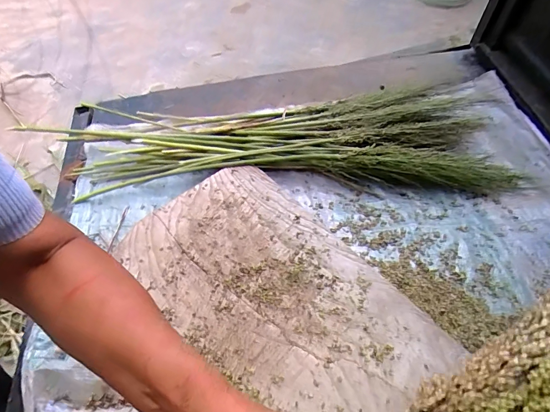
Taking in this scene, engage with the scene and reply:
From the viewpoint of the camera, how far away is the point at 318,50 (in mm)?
1803

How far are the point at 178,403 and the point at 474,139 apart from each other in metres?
0.729

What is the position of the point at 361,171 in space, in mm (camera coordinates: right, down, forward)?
(155, -63, 655)

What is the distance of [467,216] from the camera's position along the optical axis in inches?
25.79

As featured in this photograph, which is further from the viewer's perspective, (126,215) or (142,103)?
(142,103)

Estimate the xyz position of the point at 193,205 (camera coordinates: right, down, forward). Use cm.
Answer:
(-14.0, -0.2, 59.9)

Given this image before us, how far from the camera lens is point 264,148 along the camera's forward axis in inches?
26.23

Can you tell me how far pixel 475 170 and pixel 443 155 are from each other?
0.191ft

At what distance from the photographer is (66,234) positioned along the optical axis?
30.1cm

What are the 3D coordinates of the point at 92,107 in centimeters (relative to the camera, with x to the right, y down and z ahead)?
(-40.5, -22.0, 75.8)

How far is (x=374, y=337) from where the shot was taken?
19.00 inches

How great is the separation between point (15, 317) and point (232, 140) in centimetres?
90.9

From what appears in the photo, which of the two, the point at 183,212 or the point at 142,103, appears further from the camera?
the point at 142,103

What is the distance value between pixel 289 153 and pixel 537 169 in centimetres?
46.7

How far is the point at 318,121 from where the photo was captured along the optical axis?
704mm

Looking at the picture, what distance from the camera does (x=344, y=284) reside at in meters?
0.526

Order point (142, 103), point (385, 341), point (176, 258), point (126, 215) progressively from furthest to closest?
point (142, 103) → point (126, 215) → point (176, 258) → point (385, 341)

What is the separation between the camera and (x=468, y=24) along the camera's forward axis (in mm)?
2273

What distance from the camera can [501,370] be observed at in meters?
0.203

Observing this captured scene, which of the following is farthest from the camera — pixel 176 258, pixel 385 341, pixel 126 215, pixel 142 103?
pixel 142 103

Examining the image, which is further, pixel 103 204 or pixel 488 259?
pixel 103 204

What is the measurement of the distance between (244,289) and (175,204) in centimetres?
19.8

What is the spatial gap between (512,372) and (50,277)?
0.324 meters
